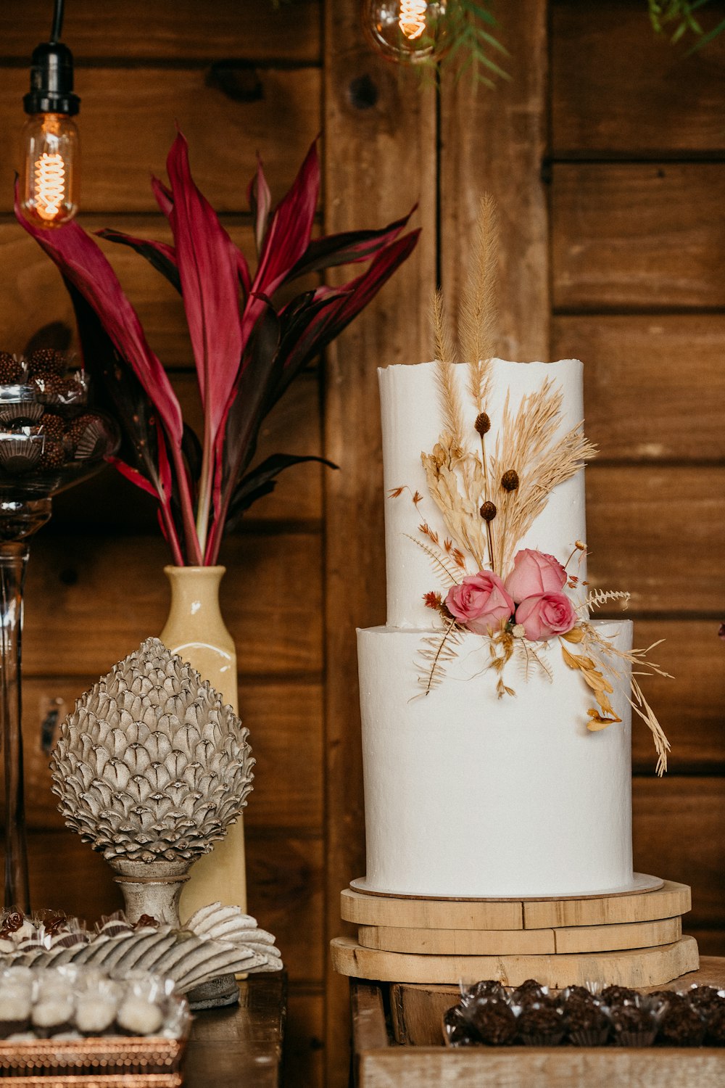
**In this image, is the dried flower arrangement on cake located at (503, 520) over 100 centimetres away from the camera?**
Yes

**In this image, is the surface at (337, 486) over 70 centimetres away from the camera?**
Yes

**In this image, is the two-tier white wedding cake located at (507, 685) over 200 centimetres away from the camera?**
No

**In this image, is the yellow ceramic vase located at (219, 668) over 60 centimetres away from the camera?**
Yes

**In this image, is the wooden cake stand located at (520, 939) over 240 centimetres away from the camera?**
No

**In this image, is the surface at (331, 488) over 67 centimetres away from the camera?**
Yes

